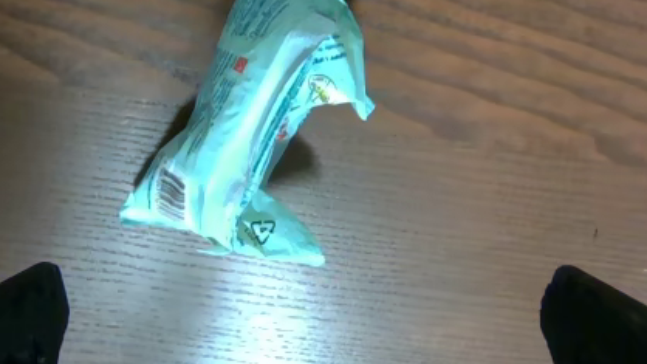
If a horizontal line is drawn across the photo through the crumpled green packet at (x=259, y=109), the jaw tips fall below it.
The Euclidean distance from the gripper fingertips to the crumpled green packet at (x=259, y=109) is 8.3 centimetres.
